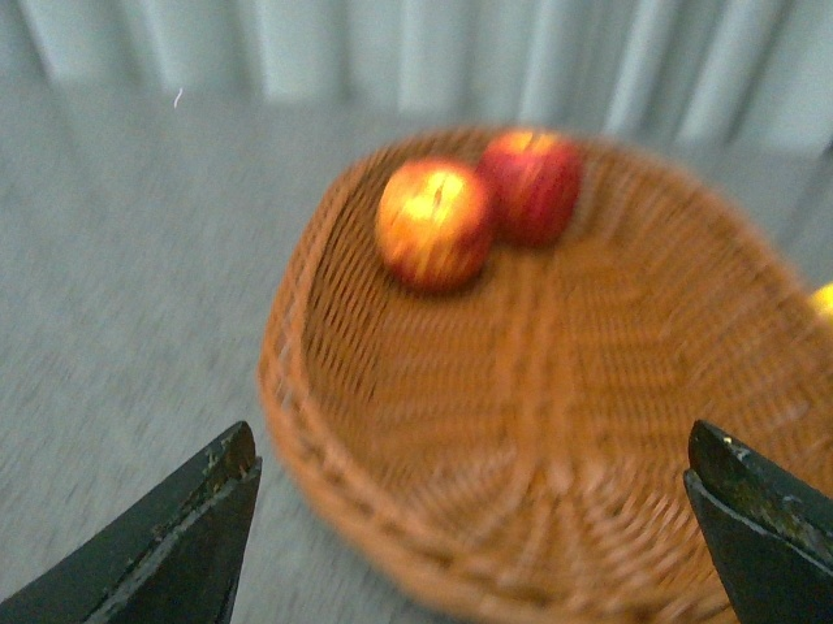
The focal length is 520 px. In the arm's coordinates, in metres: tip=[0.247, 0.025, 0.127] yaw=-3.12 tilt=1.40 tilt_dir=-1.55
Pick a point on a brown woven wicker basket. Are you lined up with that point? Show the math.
Brown woven wicker basket: at (487, 434)
Where the gripper would land if it went straight down: (444, 559)
Offset right in the image ~ 0.025 m
Offset up in the image ~ 0.081 m
Image right, in the arm's axes = (cos(yaw), sin(yaw)) = (cos(-3.12), sin(-3.12)) = (-1.000, -0.022)
Image up, in the arm's axes = (-sin(yaw), cos(yaw)) = (0.022, -1.000)
Move = offset right * image right + offset up * image up = 0.025 * (-1.000, -0.022) + 0.081 * (0.022, -1.000) = (-0.023, -0.082) m
New position = tip + move = (0.247, 0.025) + (-0.023, -0.082) = (0.224, -0.057) m
Distance to move = sqrt((-0.023)**2 + (-0.082)**2) = 0.085 m
Lined up (within 0.02 m)? 0.085 >= 0.02, so no
